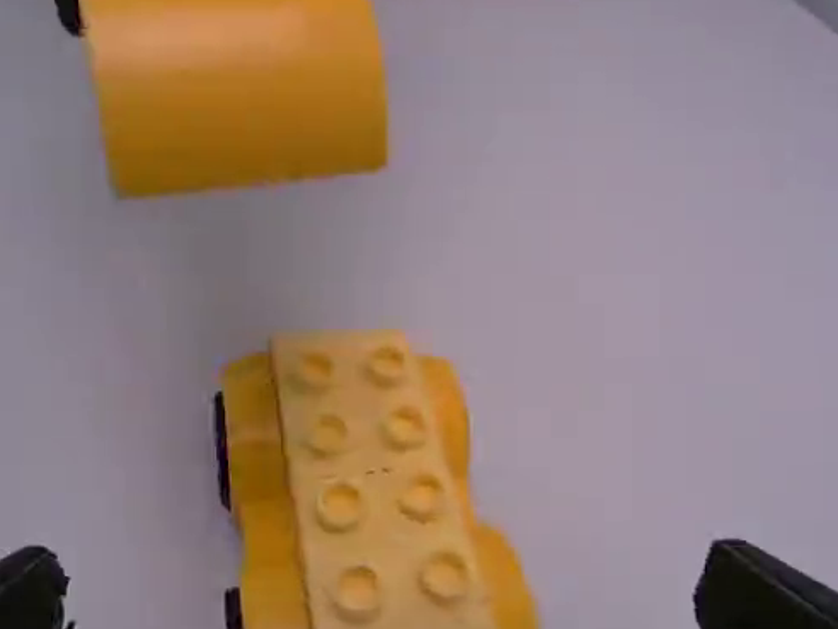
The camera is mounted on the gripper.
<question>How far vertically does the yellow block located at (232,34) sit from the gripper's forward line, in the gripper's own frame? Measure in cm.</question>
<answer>Up 7.1 centimetres</answer>
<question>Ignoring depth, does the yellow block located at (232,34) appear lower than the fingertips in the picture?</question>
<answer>No</answer>
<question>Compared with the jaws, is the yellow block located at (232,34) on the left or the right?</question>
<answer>Left</answer>
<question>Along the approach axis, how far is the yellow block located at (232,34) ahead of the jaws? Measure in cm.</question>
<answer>1.1 centimetres</answer>
